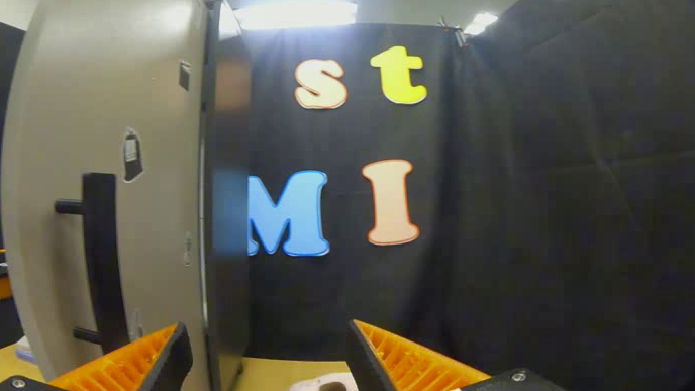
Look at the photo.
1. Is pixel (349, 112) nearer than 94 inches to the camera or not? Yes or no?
yes
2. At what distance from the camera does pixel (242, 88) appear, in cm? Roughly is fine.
Close to 64 centimeters.
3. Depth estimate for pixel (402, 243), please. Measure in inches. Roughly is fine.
Roughly 39 inches from the viewpoint.
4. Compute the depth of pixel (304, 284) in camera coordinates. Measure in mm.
Close to 965 millimeters.
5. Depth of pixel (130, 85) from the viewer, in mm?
Its depth is about 219 millimeters.
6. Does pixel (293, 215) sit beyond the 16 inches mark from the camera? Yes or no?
yes
